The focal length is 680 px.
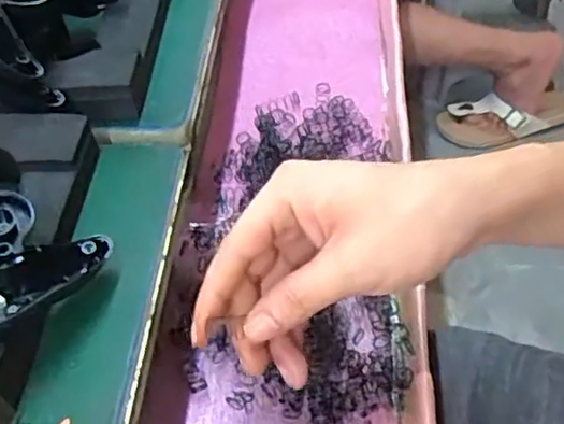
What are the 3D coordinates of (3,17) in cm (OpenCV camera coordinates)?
(-17.0, -11.9, 40.4)

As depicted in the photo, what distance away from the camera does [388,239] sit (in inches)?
12.02

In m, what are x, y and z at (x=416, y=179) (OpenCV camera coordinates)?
(0.062, -0.015, 0.315)

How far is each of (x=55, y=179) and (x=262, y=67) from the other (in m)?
0.27

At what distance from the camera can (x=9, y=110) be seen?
0.43 meters

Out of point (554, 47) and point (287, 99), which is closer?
point (287, 99)

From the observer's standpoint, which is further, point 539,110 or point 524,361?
point 539,110

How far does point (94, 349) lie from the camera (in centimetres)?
36.0

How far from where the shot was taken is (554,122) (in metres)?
1.42

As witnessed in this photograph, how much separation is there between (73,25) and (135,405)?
31.4 centimetres

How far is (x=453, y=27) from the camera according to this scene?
1.27 meters

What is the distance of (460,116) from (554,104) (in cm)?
19.9

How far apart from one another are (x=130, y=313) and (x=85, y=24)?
258 millimetres

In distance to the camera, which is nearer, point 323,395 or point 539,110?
point 323,395

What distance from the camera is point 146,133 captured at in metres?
0.45

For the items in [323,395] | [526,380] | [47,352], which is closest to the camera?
[47,352]

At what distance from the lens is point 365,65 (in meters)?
0.63

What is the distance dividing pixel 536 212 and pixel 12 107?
32.2 centimetres

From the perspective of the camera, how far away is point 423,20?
1268mm

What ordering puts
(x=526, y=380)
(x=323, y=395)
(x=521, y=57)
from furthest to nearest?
(x=521, y=57), (x=526, y=380), (x=323, y=395)

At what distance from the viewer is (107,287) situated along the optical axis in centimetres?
38.3

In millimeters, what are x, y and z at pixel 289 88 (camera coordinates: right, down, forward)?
(7, -111, 605)

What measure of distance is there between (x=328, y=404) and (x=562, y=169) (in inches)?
7.68
